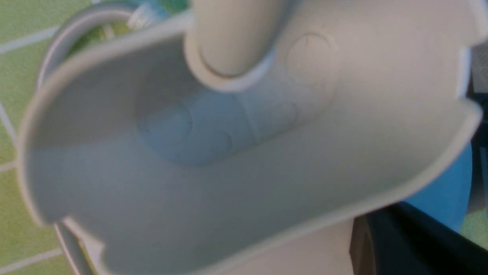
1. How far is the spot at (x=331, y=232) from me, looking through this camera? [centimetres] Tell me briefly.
Looks like 12.6cm.
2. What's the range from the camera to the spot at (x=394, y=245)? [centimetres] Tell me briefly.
Approximately 9.3cm.
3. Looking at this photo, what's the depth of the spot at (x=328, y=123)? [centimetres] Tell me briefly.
Roughly 10.7cm from the viewpoint.
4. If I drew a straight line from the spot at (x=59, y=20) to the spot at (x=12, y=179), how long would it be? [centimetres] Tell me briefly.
Roughly 6.4cm in a straight line.
